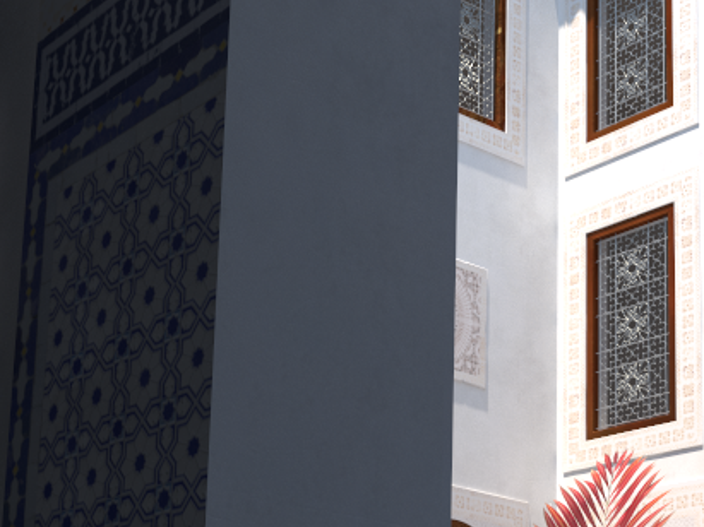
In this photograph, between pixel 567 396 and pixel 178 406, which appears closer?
pixel 178 406

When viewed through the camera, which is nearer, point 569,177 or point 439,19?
point 439,19

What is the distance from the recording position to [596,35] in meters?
7.54

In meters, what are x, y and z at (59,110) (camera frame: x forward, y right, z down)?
(1.18, -0.23, -0.12)

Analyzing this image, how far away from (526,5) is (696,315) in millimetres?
1839

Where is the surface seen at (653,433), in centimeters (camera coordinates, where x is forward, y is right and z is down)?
(657, 127, 73)

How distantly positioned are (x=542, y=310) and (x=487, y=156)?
738mm

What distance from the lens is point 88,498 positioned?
1.01 m

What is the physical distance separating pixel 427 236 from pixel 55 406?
0.40 meters

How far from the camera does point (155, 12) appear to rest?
110 centimetres

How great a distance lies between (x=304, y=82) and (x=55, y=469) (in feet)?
1.39

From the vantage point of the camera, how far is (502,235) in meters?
7.07

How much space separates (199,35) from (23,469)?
1.10 feet

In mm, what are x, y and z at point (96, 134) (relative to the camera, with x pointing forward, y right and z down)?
(1126, -188, -95)

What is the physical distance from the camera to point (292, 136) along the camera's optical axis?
74cm

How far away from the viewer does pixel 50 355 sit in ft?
3.62

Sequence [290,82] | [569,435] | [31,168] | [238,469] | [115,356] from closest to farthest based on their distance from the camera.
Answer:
[238,469] → [290,82] → [115,356] → [31,168] → [569,435]

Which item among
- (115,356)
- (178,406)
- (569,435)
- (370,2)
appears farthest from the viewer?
(569,435)

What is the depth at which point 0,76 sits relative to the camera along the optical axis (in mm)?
1318

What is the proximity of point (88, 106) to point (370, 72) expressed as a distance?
1.37 ft

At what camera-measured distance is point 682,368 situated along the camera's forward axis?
21.5 feet

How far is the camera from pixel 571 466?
22.5 feet

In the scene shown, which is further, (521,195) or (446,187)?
(521,195)
